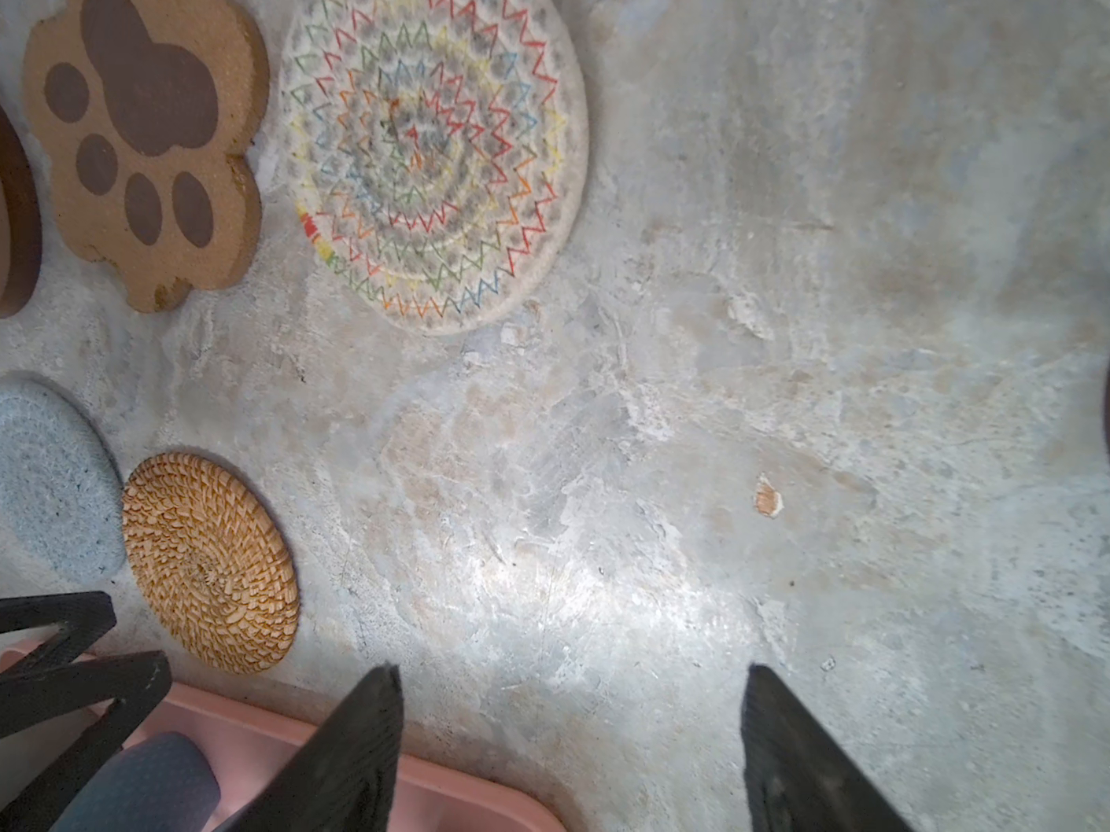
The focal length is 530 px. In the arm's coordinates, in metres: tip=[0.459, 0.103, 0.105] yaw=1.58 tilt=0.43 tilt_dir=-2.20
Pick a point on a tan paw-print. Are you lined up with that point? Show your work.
Tan paw-print: at (146, 109)
Where the gripper would land: (643, 505)
Offset right in the picture ≈ -0.184 m
Offset up in the picture ≈ 0.124 m
Picture right, in the arm's axes = (cos(yaw), sin(yaw)) = (cos(1.58), sin(1.58)) = (-0.009, 1.000)
Picture up, in the arm's axes = (-sin(yaw), cos(yaw)) = (-1.000, -0.009)
Move = offset right × picture right + offset up × picture up = -0.184 × (-0.009, 1.000) + 0.124 × (-1.000, -0.009) = (-0.122, -0.185) m
Target = tip + move = (0.459, 0.103) + (-0.122, -0.185) = (0.337, -0.082) m
Distance to move = √((-0.122)² + (-0.185)²) = 0.222 m
Lined up (within 0.02 m)? 0.222 ≥ 0.02, so no
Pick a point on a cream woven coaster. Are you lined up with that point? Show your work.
Cream woven coaster: at (431, 125)
Where the gripper would land: (643, 505)
Offset right in the picture ≈ -0.066 m
Offset up in the picture ≈ 0.110 m
Picture right, in the arm's axes = (cos(yaw), sin(yaw)) = (cos(1.58), sin(1.58)) = (-0.009, 1.000)
Picture up, in the arm's axes = (-sin(yaw), cos(yaw)) = (-1.000, -0.009)
Move = offset right × picture right + offset up × picture up = -0.066 × (-0.009, 1.000) + 0.110 × (-1.000, -0.009) = (-0.109, -0.067) m
Target = tip + move = (0.459, 0.103) + (-0.109, -0.067) = (0.350, 0.036) m
Distance to move = √((-0.109)² + (-0.067)²) = 0.128 m
Lined up (within 0.02 m)? 0.128 ≥ 0.02, so no
